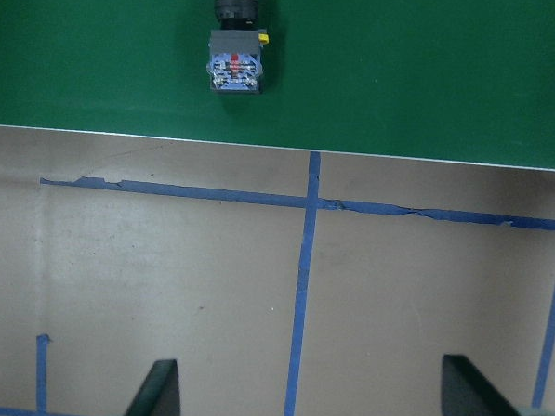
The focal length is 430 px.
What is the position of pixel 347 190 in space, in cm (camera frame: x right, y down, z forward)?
(6.3, -1.6, 39.3)

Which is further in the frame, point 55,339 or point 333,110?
point 55,339

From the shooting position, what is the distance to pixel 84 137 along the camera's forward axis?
1.279 ft

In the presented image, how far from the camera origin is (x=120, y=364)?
42.0 cm

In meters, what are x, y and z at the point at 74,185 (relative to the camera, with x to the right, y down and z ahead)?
(-0.186, -0.021, 0.396)

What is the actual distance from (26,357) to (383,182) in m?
0.383

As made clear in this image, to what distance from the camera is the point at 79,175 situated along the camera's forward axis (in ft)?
1.294

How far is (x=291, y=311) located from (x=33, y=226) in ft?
0.837

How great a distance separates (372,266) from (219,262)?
0.467ft

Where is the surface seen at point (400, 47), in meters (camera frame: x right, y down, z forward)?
(0.088, -0.115, 0.311)

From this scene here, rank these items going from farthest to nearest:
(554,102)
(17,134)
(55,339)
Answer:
(55,339) → (17,134) → (554,102)

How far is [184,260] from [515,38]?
0.323 meters

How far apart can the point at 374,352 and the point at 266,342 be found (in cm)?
10.4

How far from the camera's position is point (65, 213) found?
40.0cm

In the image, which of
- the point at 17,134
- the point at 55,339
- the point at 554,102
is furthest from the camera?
the point at 55,339

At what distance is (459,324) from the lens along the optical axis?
409mm

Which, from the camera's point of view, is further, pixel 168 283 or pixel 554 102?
pixel 168 283

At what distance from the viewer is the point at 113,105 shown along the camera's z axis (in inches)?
12.51

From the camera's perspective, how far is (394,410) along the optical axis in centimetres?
42.2

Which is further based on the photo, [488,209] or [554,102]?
[488,209]

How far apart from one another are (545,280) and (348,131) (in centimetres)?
24.9

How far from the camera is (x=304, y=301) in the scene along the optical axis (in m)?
0.408

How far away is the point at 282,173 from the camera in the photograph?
15.42 inches
